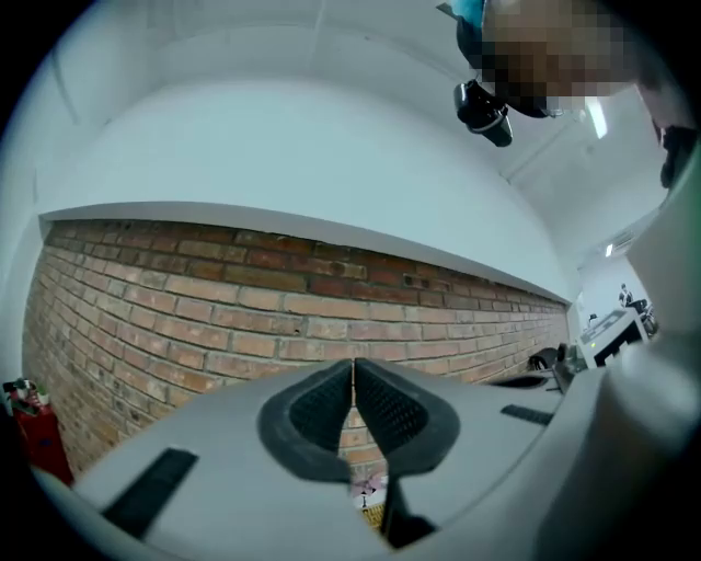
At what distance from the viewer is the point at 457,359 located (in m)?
0.500

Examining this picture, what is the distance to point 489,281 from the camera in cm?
70.5

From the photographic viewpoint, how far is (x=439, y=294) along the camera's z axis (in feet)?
1.861

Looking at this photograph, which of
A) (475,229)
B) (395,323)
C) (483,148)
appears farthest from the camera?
(483,148)

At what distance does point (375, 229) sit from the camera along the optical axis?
0.385 m

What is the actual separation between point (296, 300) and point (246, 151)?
44.5cm

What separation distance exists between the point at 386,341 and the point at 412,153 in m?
0.679

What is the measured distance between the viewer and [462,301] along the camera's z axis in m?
0.596

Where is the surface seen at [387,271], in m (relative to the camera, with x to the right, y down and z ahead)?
(0.116, -0.028, 0.529)

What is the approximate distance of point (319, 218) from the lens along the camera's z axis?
35.1 centimetres

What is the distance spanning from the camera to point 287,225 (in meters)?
0.377

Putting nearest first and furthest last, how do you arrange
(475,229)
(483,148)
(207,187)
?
1. (207,187)
2. (475,229)
3. (483,148)

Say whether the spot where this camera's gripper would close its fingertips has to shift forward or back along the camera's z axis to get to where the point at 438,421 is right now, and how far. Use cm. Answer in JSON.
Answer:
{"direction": "back", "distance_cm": 6.8}

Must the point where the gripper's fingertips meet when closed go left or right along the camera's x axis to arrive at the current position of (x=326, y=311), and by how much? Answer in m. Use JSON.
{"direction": "left", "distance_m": 0.073}

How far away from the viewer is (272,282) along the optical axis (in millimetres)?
412

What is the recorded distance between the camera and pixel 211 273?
14.43 inches

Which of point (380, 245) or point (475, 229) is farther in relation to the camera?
point (475, 229)

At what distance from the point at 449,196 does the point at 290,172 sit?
22.10 inches

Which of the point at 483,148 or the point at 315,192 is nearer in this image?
the point at 315,192

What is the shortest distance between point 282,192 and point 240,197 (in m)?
0.095

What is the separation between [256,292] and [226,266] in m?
0.117

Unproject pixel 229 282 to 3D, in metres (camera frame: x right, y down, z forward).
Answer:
(-0.320, 0.006, 0.377)

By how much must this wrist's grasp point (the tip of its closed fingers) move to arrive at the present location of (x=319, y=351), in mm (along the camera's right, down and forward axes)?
(-89, 126, 281)

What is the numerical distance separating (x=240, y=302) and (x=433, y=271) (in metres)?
0.639

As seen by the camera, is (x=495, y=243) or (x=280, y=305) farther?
(x=495, y=243)

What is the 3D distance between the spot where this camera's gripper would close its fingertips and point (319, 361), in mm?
322

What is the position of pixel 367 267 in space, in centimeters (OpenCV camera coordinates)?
(4.9, -3.7, 51.0)
